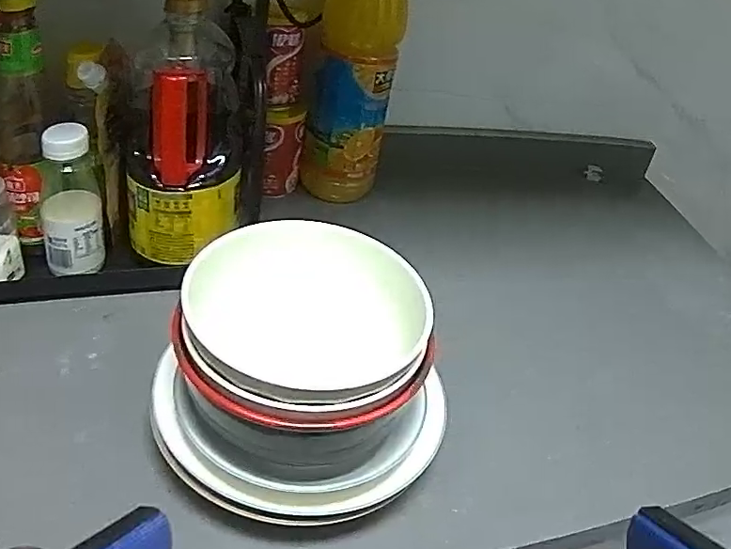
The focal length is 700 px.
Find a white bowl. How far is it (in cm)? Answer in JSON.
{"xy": [306, 310], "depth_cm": 41.7}
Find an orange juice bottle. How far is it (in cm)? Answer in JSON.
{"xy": [369, 1], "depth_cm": 58.7}
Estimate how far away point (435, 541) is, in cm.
45.7
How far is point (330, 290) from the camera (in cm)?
43.5
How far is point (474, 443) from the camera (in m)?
0.526
